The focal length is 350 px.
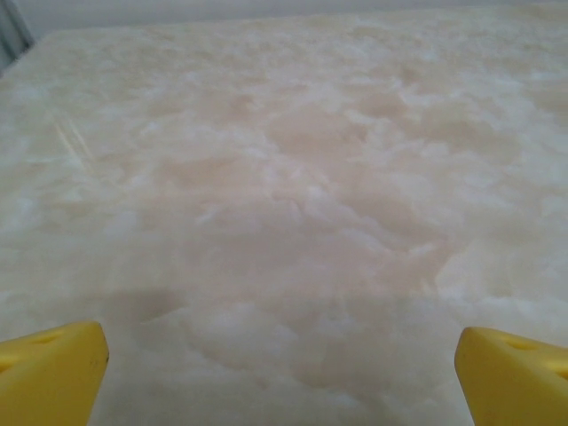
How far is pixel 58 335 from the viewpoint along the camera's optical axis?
8.1 cm

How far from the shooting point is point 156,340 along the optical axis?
0.154m

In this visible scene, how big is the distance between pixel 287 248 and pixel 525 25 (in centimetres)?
37.1

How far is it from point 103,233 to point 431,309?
0.176 m

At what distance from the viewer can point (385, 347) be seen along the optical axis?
5.77 inches

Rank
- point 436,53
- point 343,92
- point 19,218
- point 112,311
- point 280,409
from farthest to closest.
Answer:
point 436,53, point 343,92, point 19,218, point 112,311, point 280,409

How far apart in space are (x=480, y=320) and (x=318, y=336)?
7.2 centimetres

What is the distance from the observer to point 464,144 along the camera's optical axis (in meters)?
0.233

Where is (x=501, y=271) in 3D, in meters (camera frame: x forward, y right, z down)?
(0.168, 0.109, 0.027)

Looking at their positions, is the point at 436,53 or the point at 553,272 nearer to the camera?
the point at 553,272

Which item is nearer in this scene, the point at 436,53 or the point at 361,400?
the point at 361,400

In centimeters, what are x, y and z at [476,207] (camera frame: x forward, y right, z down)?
(19.6, 11.2, -0.5)

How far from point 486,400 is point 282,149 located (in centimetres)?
19.1

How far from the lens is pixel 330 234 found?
0.188m

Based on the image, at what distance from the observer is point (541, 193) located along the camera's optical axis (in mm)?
200

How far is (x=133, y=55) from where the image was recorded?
355 mm

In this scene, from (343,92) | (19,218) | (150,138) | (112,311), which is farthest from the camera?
(343,92)

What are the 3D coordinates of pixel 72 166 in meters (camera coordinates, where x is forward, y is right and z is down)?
(0.239, -0.142, -0.034)

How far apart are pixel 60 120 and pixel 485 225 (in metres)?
0.314

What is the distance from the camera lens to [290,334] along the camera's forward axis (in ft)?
0.501

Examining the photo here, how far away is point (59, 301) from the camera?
6.67 inches

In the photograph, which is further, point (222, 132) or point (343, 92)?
point (343, 92)

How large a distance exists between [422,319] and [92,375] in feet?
0.424
